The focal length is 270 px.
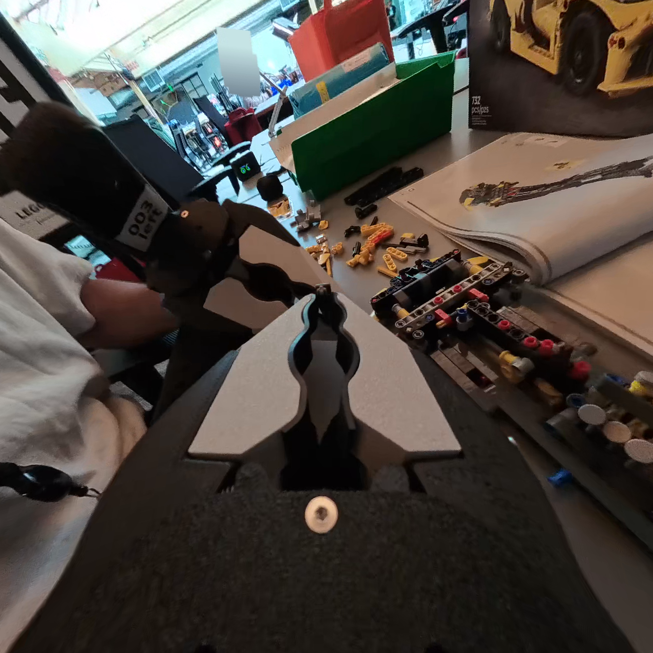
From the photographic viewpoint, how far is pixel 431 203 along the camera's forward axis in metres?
0.341

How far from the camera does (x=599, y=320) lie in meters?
0.167

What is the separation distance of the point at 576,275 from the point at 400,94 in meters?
0.391

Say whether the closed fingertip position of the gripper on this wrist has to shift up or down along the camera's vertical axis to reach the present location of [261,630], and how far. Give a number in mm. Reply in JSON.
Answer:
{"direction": "down", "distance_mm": 57}

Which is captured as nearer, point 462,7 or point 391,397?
point 391,397

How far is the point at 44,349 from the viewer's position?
0.861 feet

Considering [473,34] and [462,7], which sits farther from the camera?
[462,7]

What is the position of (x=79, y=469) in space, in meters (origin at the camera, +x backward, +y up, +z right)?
(-0.230, -0.120, -0.208)

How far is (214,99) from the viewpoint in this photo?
3.793 metres

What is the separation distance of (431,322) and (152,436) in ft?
0.557

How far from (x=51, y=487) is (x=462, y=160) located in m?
0.553

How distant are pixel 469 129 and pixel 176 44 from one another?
6.096m

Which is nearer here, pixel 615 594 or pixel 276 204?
pixel 615 594

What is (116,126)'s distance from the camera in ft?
3.755

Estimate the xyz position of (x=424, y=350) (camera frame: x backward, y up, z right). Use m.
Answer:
(-0.189, -0.017, 0.068)

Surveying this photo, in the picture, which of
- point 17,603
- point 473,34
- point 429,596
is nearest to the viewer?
point 429,596

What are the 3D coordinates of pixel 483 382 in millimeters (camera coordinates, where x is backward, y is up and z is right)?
(-169, -34, 96)

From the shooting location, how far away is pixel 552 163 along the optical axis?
29.8cm

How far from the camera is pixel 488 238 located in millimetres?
224

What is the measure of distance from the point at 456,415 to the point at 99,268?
2.126 m

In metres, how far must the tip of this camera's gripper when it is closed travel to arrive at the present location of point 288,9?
6.608

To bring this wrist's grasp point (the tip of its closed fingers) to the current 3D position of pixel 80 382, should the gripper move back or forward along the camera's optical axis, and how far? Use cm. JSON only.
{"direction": "forward", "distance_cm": 12.3}

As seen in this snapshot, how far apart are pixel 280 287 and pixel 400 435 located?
14.7 centimetres

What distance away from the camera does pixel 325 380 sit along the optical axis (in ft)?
0.728

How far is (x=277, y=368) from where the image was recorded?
87 millimetres

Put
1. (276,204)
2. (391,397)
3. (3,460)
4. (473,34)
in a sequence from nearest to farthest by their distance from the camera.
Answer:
(391,397) < (3,460) < (473,34) < (276,204)

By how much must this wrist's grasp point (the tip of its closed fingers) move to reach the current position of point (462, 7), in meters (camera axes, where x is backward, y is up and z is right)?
(-0.622, 0.886, 0.386)
